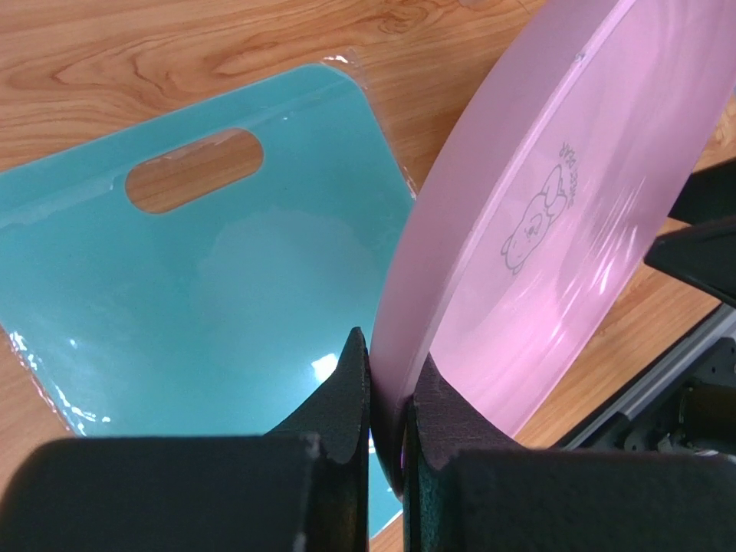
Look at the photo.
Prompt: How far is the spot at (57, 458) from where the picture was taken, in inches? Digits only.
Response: 1.4

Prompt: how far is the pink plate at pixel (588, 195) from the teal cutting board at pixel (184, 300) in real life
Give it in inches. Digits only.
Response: 9.0

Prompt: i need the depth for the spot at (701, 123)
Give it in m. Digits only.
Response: 0.186

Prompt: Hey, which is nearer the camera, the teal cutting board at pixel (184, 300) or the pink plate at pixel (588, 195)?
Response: pink plate

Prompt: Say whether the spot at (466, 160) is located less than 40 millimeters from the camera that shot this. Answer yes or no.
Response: no

